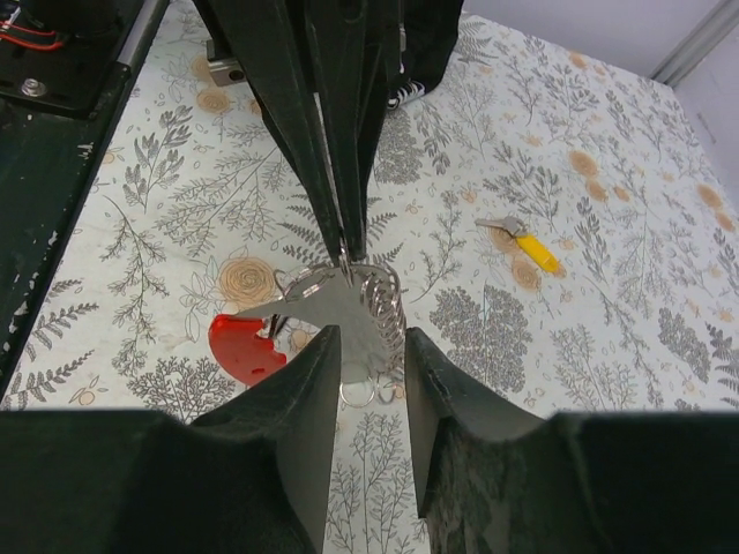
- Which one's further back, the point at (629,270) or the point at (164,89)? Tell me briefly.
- The point at (629,270) sits farther back.
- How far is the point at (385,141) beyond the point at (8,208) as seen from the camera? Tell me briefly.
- By about 14.4 cm.
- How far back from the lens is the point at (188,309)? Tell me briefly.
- 28.7 cm.
